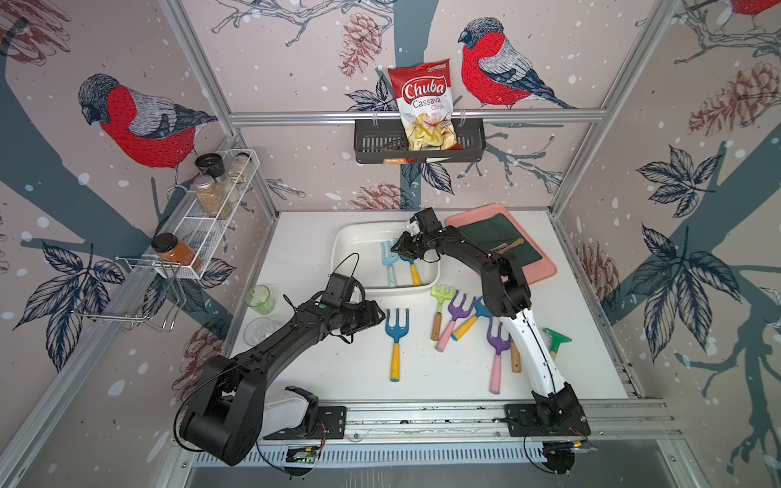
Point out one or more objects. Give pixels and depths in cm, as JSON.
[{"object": "green rake wooden handle", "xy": [441, 295], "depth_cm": 97.7}, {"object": "orange spice jar", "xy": [167, 246], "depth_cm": 59.5}, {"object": "black lid spice jar", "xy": [212, 164], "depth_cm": 74.5}, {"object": "clear spice jar", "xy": [238, 167], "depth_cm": 86.6}, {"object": "silver lid spice jar", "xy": [212, 197], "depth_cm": 72.8}, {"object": "Chuba cassava chips bag", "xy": [424, 94], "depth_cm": 82.9}]
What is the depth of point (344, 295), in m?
0.71
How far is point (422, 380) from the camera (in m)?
0.81
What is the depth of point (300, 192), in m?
1.22
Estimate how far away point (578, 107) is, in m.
0.97
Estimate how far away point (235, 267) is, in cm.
101.5
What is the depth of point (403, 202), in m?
1.26
